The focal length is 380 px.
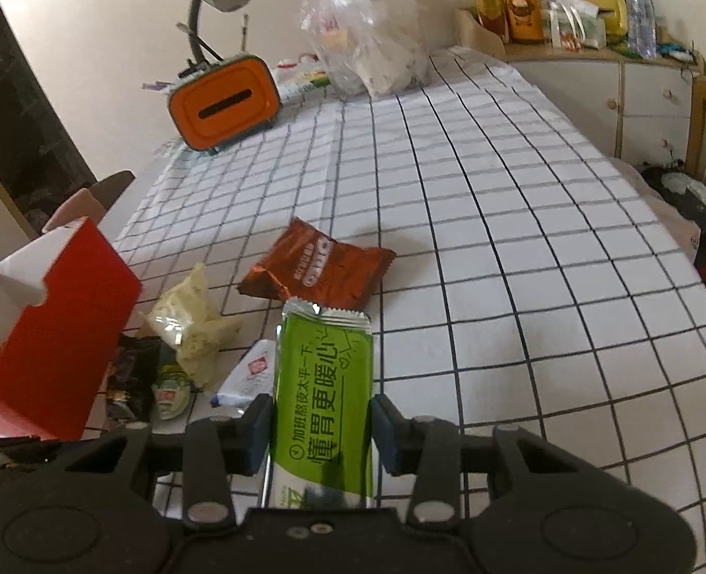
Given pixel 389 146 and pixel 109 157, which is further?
pixel 109 157

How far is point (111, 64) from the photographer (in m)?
0.85

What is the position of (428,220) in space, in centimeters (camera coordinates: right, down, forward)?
(7.0, -6.1, 34.6)

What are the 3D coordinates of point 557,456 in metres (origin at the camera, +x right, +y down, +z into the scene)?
(0.047, 0.037, 0.072)

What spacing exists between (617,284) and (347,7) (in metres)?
0.51

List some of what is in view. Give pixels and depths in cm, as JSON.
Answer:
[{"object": "long green snack bar", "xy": [325, 400], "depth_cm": 12.8}, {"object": "plastic bag", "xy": [361, 45], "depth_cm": 54.6}]

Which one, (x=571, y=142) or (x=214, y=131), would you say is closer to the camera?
(x=571, y=142)

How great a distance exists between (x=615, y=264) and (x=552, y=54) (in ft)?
2.02

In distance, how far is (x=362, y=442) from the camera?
12.3 centimetres

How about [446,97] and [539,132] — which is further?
[446,97]

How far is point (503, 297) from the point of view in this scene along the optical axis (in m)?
0.26

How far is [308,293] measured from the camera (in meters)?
0.27

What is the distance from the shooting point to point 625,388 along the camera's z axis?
7.36 inches

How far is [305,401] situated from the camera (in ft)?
0.41

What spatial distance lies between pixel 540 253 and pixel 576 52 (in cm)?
66.3

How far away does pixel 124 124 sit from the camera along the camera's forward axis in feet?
3.28

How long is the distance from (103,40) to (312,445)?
1271mm

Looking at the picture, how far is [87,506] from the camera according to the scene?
0.149 ft
